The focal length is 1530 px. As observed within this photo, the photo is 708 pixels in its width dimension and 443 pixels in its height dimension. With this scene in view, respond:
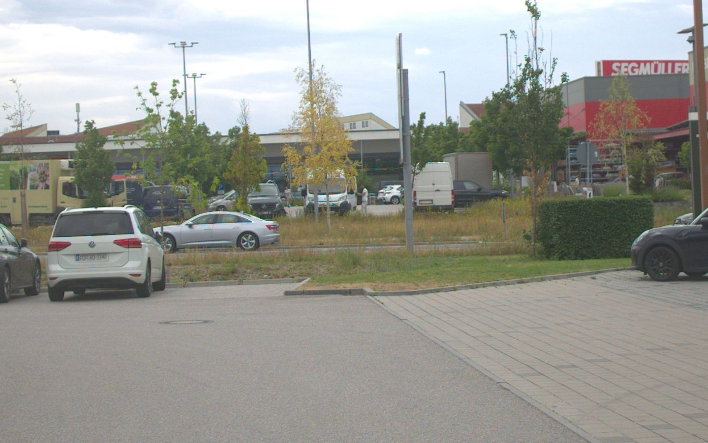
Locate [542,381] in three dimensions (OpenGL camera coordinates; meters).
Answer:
(1.58, -1.34, -12.89)

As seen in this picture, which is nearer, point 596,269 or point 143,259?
point 143,259

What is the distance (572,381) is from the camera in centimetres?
1283

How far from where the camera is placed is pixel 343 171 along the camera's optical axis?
210 feet

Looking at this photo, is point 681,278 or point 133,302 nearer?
point 133,302

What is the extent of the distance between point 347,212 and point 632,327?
5334 centimetres

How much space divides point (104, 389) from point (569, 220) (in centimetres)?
2383

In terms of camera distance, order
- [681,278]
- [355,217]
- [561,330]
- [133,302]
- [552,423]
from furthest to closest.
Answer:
[355,217] > [681,278] > [133,302] > [561,330] > [552,423]

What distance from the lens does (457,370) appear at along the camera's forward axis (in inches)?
537

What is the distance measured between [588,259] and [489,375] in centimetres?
2022

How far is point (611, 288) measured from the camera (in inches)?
958

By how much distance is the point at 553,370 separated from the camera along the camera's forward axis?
13553 millimetres

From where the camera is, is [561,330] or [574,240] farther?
[574,240]

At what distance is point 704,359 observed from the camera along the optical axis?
46.4 ft

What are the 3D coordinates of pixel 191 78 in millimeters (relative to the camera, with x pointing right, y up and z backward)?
(-3696, 3221, -34788)

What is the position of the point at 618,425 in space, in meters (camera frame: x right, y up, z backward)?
(1.78, -1.37, -10.33)

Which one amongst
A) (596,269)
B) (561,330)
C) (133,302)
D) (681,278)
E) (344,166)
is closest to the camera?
(561,330)

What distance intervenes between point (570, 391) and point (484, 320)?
22.6 feet

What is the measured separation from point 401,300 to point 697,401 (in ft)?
39.1

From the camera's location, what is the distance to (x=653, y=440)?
9.63m

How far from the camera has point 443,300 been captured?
22.4 m

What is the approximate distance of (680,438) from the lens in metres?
9.60

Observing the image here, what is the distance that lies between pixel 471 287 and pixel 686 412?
14.4 m
